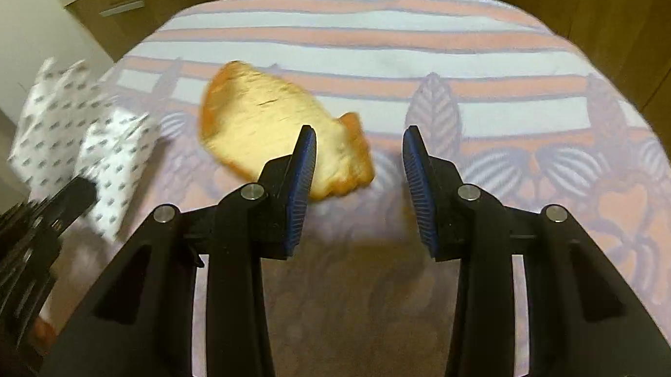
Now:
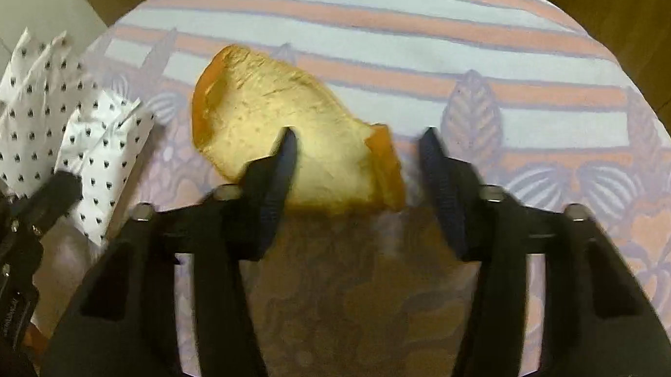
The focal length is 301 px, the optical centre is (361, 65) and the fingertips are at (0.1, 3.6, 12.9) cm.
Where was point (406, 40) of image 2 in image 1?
[376, 52]
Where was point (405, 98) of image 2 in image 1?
[374, 101]
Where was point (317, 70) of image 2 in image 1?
[301, 83]
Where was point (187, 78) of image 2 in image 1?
[193, 99]
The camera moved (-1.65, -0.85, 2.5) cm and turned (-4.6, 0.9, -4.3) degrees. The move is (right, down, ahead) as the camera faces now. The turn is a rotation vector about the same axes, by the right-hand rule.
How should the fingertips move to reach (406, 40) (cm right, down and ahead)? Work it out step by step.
In image 1: (376, 52)
Lens distortion: small
Without the rotation = (376, 52) rotated by (4.6, -0.9, 4.3) degrees = (373, 29)
Disparity in x = 373 - 406 = -33 px
Pixels from centre = 373 - 361 = 12 px
Depth = (focal length × move right - pixels from centre × move ahead) / disparity = (301 × (-1.65) - 12 × 2.5) / (-33) = (-496.65 - 30) / (-33) = -526.65 / (-33) = 16.0 cm
Right of the camera = (x - centre x) × depth / focal length = (406 - 361) × 16.0 / 301 = 2.4 cm
Down from the camera = (y - centre y) × depth / focal length = (40 - 65) × 16.0 / 301 = -1.3 cm
Offset = (right, down, depth) - fingertips = (2.4, -1.3, 16.0) - (0.1, 3.6, 12.9) = (2.3, -4.9, 3.1) cm
If I closed now, would that point be between the fingertips? no
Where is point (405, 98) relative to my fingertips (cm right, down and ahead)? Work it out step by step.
In image 1: (374, 101)
Lens distortion: small
Without the rotation = (374, 101) rotated by (4.6, -0.9, 4.3) degrees = (367, 77)
Disparity in x = 367 - 405 = -38 px
Pixels from centre = 367 - 361 = 6 px
Depth = (focal length × move right - pixels from centre × move ahead) / disparity = (301 × (-1.65) - 6 × 2.5) / (-38) = (-496.65 - 15) / (-38) = -511.65 / (-38) = 13.5 cm
Right of the camera = (x - centre x) × depth / focal length = (405 - 361) × 13.5 / 301 = 2.0 cm
Down from the camera = (y - centre y) × depth / focal length = (98 - 65) × 13.5 / 301 = 1.5 cm
Offset = (right, down, depth) - fingertips = (2.0, 1.5, 13.5) - (0.1, 3.6, 12.9) = (1.9, -2.1, 0.6) cm
If I closed now, would that point be between the fingertips? no
